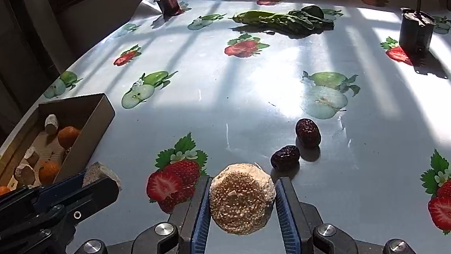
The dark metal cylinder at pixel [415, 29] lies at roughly 28.5 centimetres from the camera.
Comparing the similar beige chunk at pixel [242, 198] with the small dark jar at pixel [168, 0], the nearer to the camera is the similar beige chunk.
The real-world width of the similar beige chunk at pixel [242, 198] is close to 2.9 centimetres.
